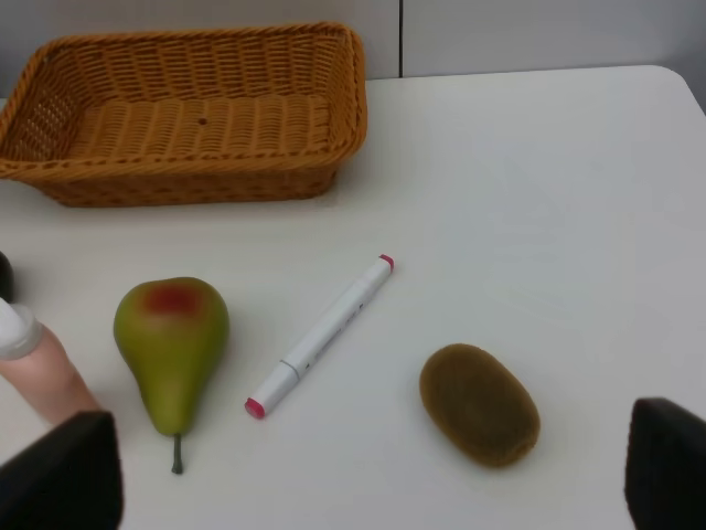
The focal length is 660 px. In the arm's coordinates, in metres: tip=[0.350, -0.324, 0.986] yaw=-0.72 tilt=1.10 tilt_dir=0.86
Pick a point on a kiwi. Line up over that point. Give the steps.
Kiwi: pixel (480, 403)
Where the gripper would land: below the picture
Error right in the picture ≈ 0.061 m
Error up in the picture ≈ 0.132 m
Picture right, in the arm's axes = (cos(yaw), sin(yaw)) = (cos(-0.72), sin(-0.72)) = (0.752, -0.659)
Picture up, in the arm's axes = (-sin(yaw), cos(yaw)) = (0.659, 0.752)
Move = error right × picture right + error up × picture up = 0.061 × (0.752, -0.659) + 0.132 × (0.659, 0.752) = (0.133, 0.059) m
Target = tip + move = (0.350, -0.324) + (0.133, 0.059) = (0.483, -0.265) m
Length of the move = √(0.133² + 0.059²) = 0.145 m
Lined up before moving (within 0.02 m)? 0.145 ≥ 0.02, so no
